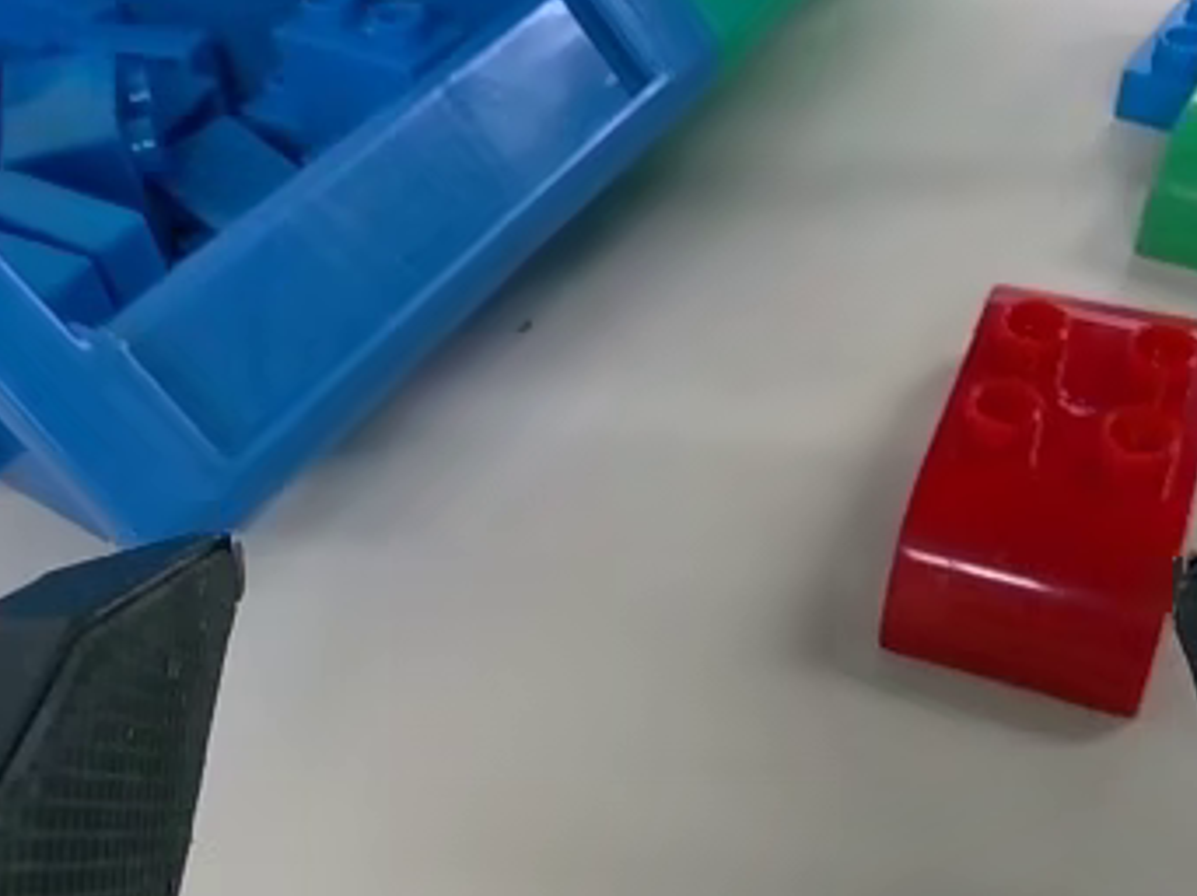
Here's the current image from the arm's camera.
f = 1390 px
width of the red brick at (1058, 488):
3.1 cm
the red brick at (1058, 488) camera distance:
16.6 cm
